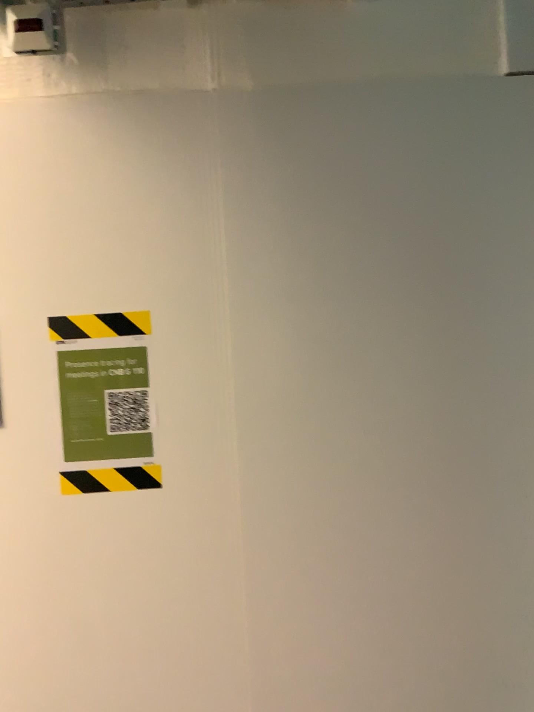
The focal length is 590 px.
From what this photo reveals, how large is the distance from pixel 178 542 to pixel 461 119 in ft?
3.42

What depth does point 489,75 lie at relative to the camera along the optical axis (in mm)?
1205

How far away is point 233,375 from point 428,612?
2.09 ft

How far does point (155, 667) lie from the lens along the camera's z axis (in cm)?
125

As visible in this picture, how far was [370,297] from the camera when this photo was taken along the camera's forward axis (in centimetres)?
121

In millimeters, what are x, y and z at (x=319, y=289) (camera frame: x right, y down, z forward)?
(111, -121, 1218)

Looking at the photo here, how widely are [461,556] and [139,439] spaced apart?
71 cm

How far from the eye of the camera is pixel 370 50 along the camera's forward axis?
1213 millimetres

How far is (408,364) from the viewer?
122cm

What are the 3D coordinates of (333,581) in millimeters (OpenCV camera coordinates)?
(141, 485, 1233)

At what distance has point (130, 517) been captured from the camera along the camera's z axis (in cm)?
124

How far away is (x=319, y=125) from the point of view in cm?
120

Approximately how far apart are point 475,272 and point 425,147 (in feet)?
0.90

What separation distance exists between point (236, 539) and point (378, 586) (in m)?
0.31

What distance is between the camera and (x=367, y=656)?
4.06ft

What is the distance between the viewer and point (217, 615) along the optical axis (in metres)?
1.24

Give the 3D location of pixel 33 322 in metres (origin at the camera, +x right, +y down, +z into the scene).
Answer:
(-0.48, -0.05, 1.22)

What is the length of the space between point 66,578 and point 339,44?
1242 mm
